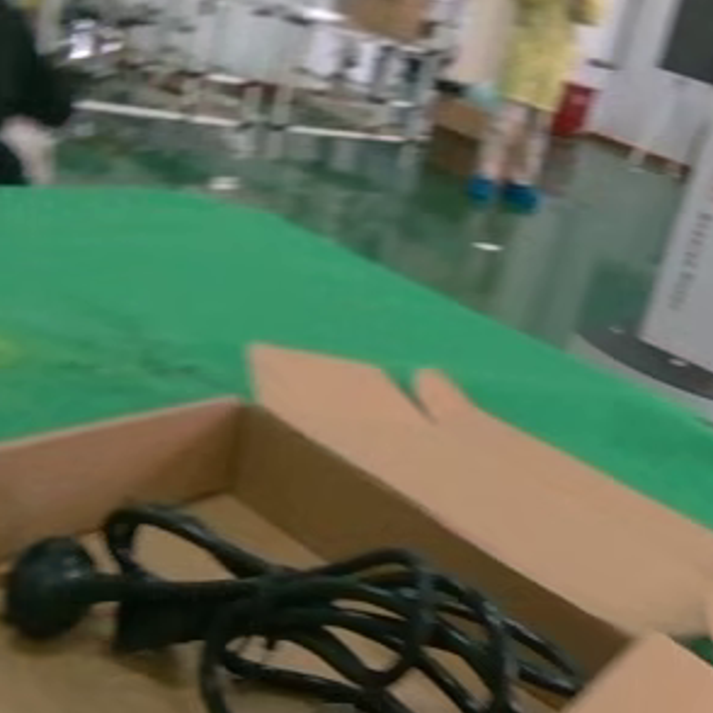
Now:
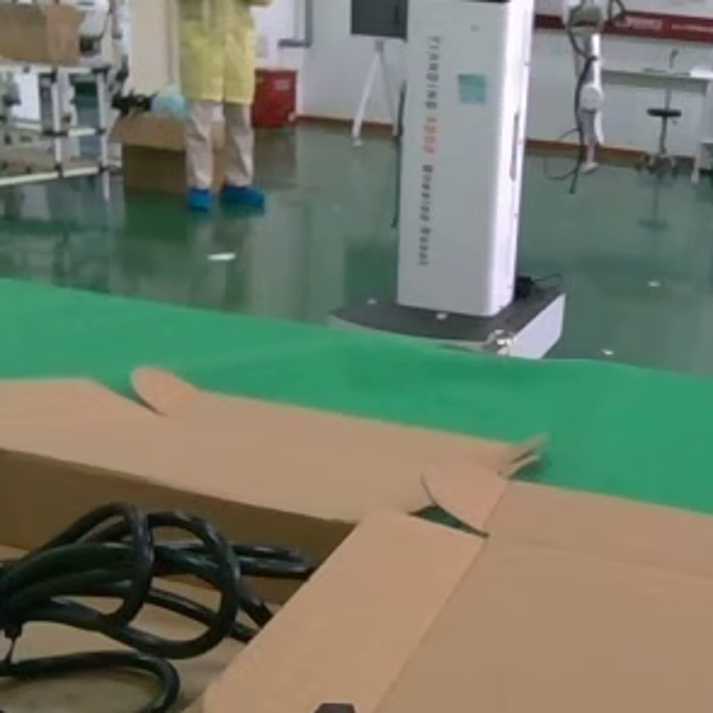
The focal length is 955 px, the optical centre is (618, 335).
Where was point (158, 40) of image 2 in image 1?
[487, 36]
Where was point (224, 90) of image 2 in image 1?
[532, 95]
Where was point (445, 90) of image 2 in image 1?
out of view
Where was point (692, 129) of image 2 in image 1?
out of view
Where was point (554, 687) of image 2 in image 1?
out of view
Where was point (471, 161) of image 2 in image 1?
out of view
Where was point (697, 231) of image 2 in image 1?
out of view
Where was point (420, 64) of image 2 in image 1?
out of view
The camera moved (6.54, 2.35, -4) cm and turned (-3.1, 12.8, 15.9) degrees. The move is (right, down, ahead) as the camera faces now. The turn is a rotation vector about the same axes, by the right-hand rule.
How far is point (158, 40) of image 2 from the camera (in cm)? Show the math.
In image 1: (487, 36)
Lens distortion: small
Corrected for the turn = (487, 36) rotated by (3.1, -12.8, -15.9) degrees = (163, 39)
Shift in x = 163 - 158 = 5 px, too small to triangulate
Depth ≈ 592.7 cm
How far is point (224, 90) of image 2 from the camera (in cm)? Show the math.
In image 1: (532, 95)
Lens distortion: small
Corrected for the turn = (532, 95) rotated by (3.1, -12.8, -15.9) degrees = (232, 91)
Shift in x = 232 - 224 = 8 px, too small to triangulate
Depth ≈ 477.6 cm
